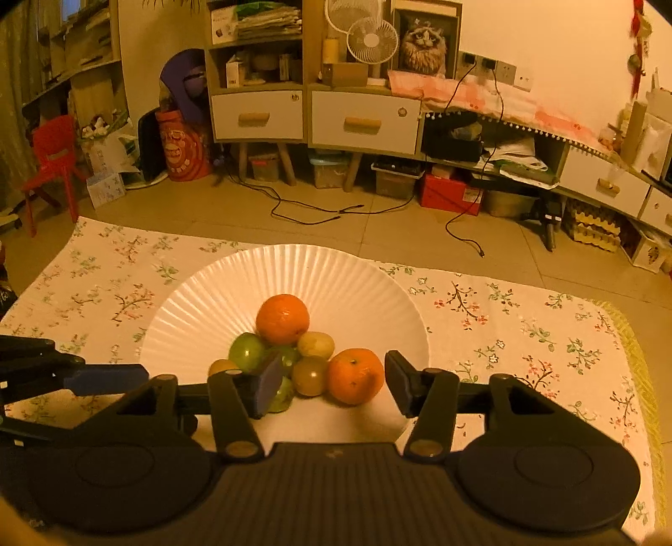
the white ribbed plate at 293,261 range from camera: 0.281m
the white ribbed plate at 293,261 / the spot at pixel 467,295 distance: 0.174m
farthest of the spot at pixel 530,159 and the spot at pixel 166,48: the spot at pixel 166,48
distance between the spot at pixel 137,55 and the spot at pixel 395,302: 1.827m
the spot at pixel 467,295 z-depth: 0.295m
